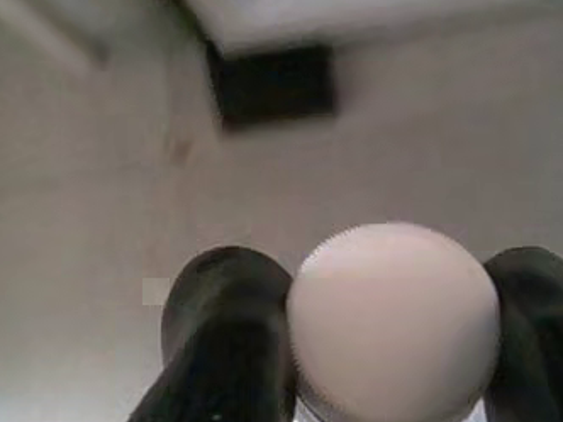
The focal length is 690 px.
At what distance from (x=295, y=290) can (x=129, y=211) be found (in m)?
0.602

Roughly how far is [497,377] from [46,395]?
663mm

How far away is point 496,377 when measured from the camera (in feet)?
0.277

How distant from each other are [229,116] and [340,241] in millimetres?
573

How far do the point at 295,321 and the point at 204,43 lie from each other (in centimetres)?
59.0

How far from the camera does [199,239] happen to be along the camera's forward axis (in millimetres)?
658

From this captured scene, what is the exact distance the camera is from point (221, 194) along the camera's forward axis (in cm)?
65.8

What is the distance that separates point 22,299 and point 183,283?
0.644 metres

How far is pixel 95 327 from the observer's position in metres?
0.672

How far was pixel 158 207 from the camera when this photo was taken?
0.669 m

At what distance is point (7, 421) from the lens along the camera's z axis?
0.682 meters

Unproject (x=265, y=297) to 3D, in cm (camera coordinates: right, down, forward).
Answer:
(-0.2, 1.1, 8.5)

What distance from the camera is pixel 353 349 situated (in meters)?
0.084

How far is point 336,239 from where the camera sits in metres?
0.095

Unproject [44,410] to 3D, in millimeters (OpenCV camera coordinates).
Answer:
(-229, 195, 675)

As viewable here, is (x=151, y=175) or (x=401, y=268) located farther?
(x=151, y=175)

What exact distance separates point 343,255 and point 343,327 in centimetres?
1.1

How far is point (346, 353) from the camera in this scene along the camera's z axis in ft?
0.275

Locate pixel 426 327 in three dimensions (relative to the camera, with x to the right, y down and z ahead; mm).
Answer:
(18, 14, 83)
